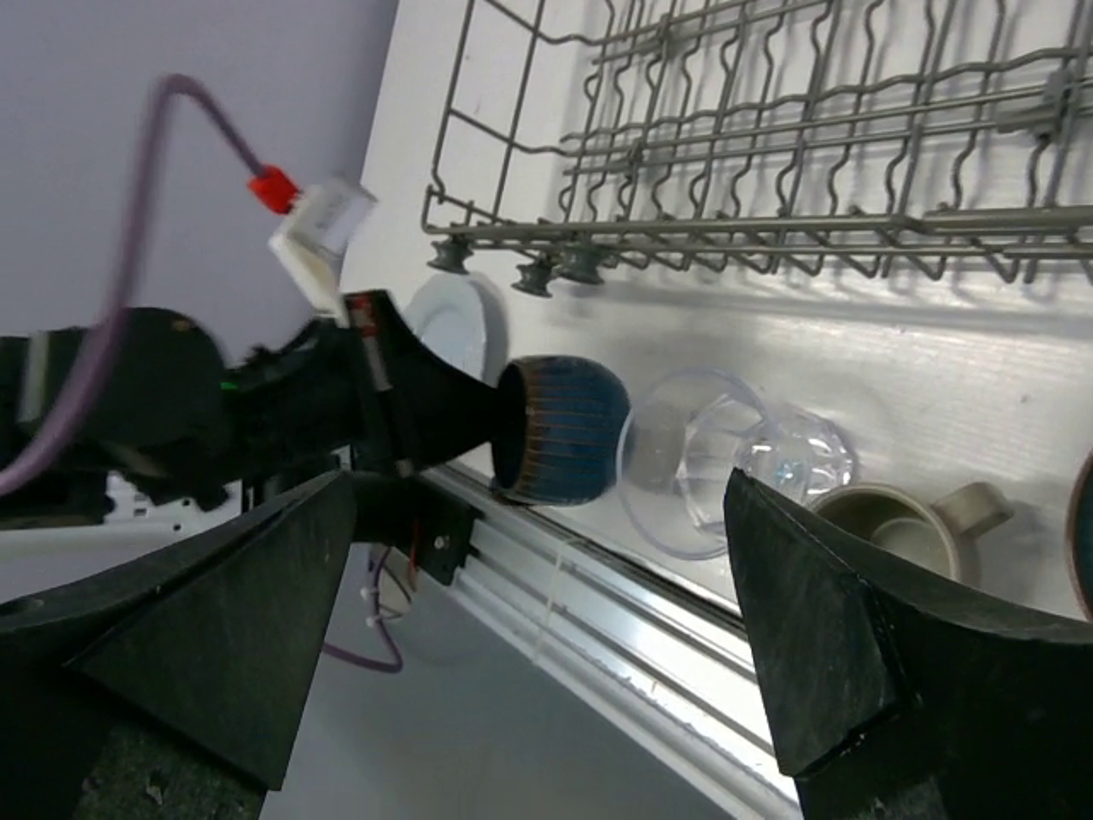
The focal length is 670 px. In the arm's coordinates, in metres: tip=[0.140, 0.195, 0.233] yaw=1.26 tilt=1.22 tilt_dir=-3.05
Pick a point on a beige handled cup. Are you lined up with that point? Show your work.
Beige handled cup: at (962, 521)
Going straight down, the gripper lands at: (886, 503)
Gap right in the picture ≈ 0.027 m
Gap up in the picture ≈ -0.007 m
Picture right, in the arm's axes = (cos(yaw), sin(yaw)) = (cos(1.26), sin(1.26)) = (0.306, 0.952)
Picture up, in the arm's axes = (-sin(yaw), cos(yaw)) = (-0.952, 0.306)
Move = gap right × picture right + gap up × picture up = 0.027 × (0.306, 0.952) + (-0.007) × (-0.952, 0.306) = (0.015, 0.024) m
New position = tip + move = (0.140, 0.195) + (0.015, 0.024) = (0.155, 0.219) m
Distance to move = √(0.015² + 0.024²) = 0.028 m
Lined up (within 0.02 m)? 0.028 ≥ 0.02, so no
